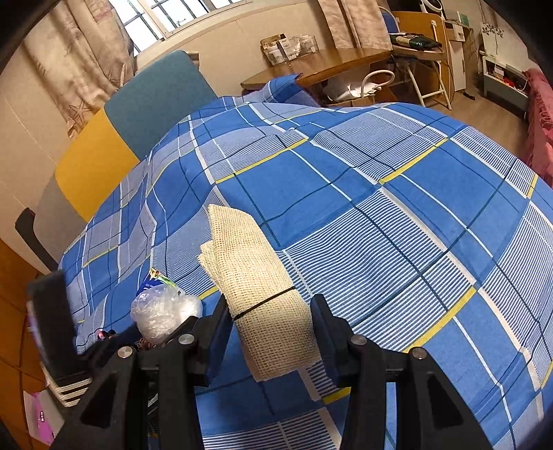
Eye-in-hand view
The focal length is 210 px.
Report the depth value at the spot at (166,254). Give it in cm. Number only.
32.2
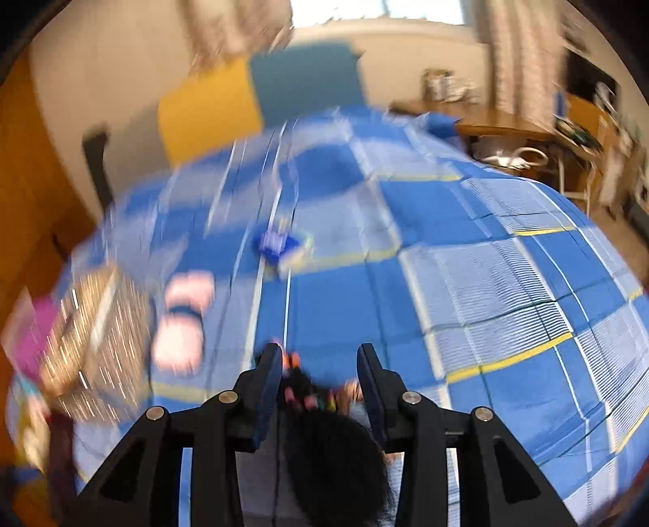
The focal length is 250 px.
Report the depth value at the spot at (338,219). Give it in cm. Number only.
35.3
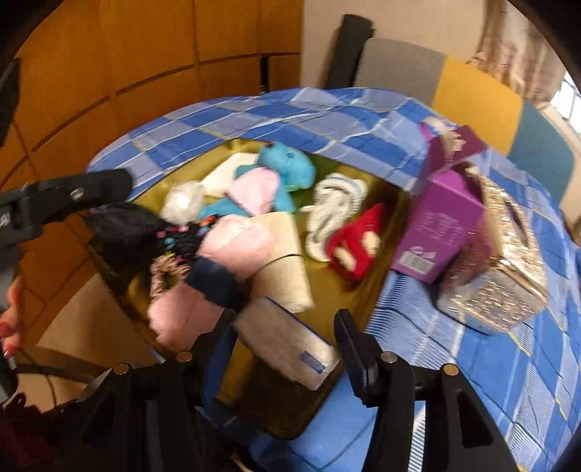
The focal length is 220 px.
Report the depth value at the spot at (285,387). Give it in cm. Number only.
14.8
